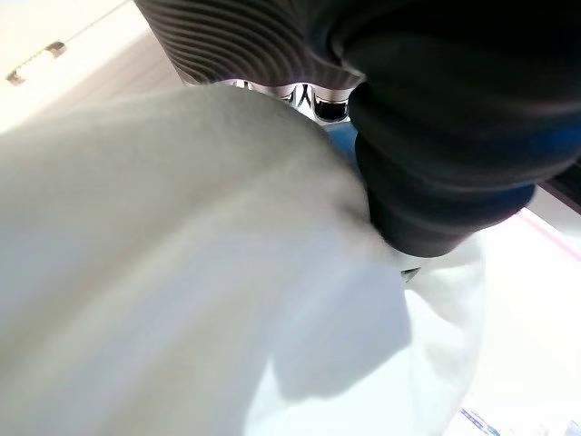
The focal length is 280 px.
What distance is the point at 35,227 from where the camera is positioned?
0.235 ft

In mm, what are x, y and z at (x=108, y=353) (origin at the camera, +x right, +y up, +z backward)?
(-47, -29, -69)

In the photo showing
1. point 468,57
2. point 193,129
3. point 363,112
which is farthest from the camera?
point 193,129

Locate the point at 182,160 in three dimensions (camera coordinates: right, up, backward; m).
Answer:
(-0.033, 0.021, -0.081)

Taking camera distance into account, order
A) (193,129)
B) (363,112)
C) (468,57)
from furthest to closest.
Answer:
(193,129), (363,112), (468,57)

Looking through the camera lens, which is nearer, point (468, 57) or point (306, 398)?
point (468, 57)

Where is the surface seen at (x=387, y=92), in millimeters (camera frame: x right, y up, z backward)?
(17, 27, -54)

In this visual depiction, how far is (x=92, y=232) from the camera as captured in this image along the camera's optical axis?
0.247ft

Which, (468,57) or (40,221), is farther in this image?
(40,221)

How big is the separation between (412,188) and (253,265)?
47 millimetres

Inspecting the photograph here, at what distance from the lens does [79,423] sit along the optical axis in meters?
0.063

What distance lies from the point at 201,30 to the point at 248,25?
0.012 meters

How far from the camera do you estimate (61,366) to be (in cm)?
6.5

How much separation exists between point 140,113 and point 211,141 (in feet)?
0.073

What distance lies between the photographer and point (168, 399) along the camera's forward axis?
0.225 feet

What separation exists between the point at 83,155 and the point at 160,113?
0.024m

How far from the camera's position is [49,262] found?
0.072 m

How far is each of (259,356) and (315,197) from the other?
46 mm

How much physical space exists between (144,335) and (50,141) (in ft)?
0.186

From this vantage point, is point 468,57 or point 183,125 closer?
point 468,57

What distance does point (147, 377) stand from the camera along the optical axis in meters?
0.069

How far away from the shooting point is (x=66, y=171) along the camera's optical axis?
0.244 feet

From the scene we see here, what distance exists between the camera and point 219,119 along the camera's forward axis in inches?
3.33
